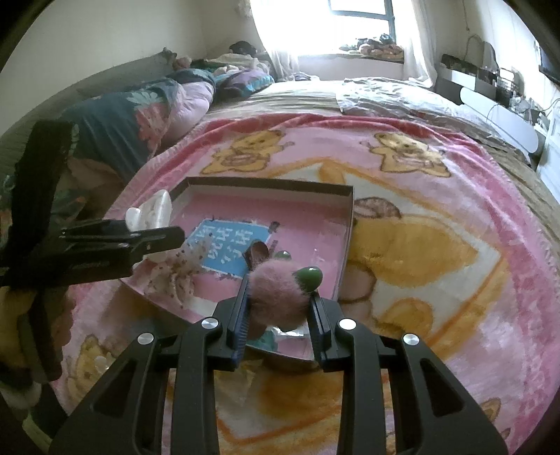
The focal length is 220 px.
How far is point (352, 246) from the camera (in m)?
0.26
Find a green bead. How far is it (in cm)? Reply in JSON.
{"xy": [309, 277], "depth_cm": 10.3}
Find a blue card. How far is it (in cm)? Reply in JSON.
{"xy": [231, 247], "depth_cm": 27.7}
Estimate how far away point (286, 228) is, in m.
0.29
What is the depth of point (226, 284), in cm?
24.0
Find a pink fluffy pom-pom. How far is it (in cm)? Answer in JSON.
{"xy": [276, 294], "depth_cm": 10.0}
